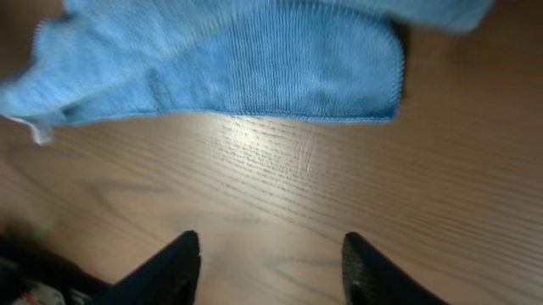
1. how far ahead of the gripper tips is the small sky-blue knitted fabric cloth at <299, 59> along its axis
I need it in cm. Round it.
9 cm
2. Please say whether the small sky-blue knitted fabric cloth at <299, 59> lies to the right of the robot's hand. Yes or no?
yes
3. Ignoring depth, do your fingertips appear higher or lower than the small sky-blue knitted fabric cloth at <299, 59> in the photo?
lower
